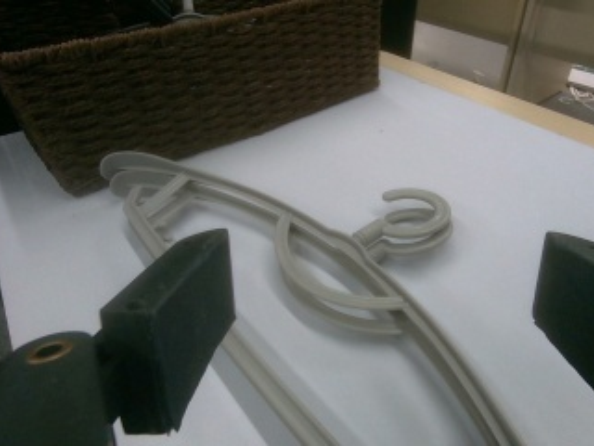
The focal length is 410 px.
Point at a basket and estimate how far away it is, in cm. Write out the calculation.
Location: (167, 90)
Edges: (8, 97), (349, 97)
Size in the image = 349 - 8 = 341 px
True size ≈ 32.9 cm
Distance from the camera = focal length · true size / size in the image = 410 · 32.9 / 341 = 39.6 cm
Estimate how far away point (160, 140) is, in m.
0.378
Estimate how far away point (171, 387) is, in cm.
6.9
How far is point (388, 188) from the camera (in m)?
0.364
